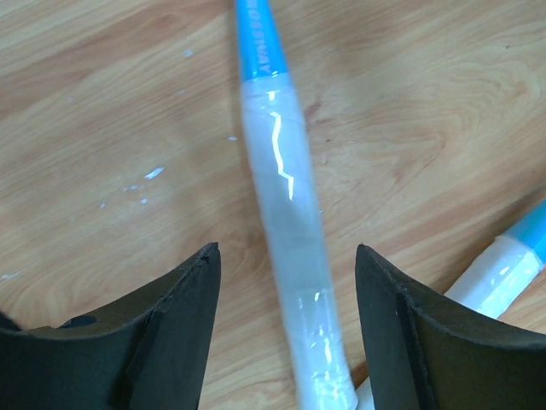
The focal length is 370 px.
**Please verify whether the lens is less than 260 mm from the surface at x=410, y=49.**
yep

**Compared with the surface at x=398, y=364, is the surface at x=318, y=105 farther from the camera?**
yep

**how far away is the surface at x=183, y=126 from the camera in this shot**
roughly 166 mm

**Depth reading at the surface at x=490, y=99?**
roughly 180 mm

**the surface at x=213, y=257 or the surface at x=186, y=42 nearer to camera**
the surface at x=213, y=257

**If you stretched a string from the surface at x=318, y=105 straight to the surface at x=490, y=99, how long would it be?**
roughly 89 mm

